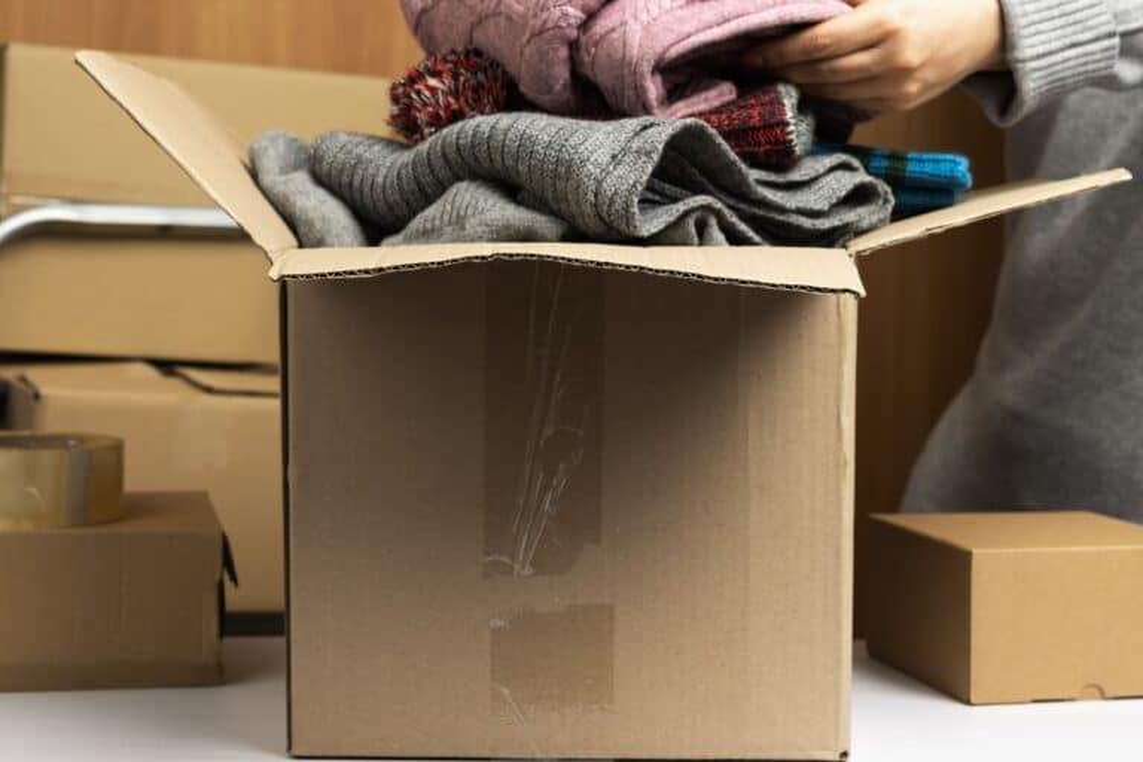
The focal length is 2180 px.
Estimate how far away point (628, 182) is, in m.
1.139
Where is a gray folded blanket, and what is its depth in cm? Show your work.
Location: (591, 185)
Edges: (256, 162), (890, 198)
Span in the image = √((890 - 256)² + (198 - 162)²) = 635 px
True span ≈ 35.0 cm
Depth = focal length × true span / span in the image = 2180 × 35.0 / 635 = 120.2 cm
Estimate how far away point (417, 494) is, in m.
1.157
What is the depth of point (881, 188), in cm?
125.6
